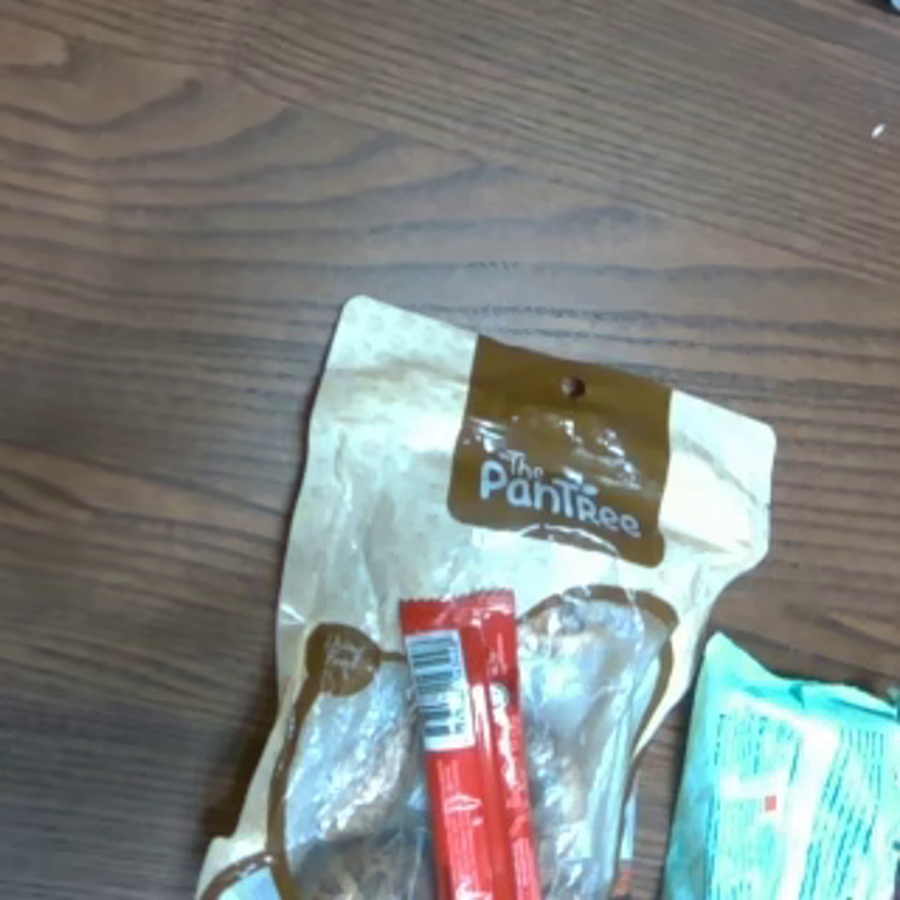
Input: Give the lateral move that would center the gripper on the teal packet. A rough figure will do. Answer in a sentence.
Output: Relative to the jaws, the side-to-side position of the teal packet is 11 cm right.
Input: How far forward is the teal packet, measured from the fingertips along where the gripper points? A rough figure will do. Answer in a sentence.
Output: The remaining forward travel before the fingers are even with the teal packet is 14 cm.
